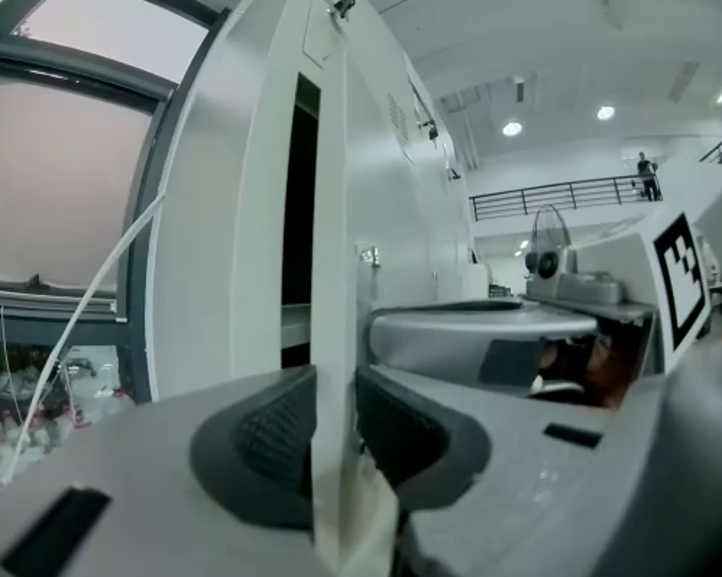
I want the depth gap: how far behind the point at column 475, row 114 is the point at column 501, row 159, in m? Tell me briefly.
The point at column 501, row 159 is farther by 1.25 m.

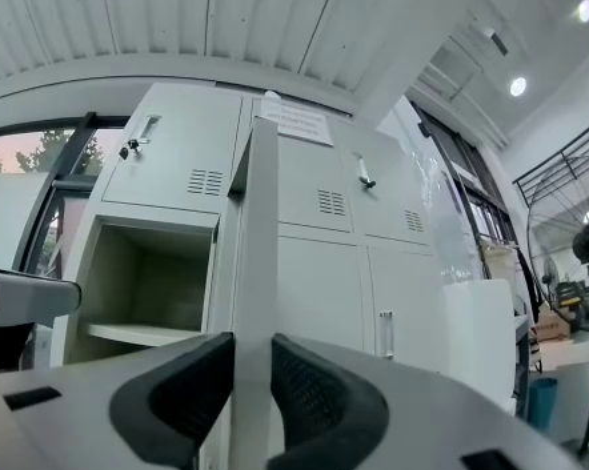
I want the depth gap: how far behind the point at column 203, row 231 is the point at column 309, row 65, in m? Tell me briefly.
The point at column 309, row 65 is farther by 0.93 m.

